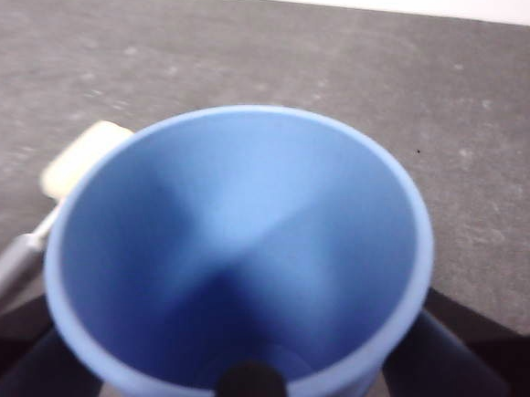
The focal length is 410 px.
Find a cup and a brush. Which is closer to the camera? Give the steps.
Cup: at (238, 234), depth: about 12.8 cm
Brush: at (26, 241), depth: about 30.9 cm
Comparison: 12.8 < 30.9
Answer: cup
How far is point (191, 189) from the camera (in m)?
0.115
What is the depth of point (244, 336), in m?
0.151
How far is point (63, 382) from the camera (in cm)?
7.8
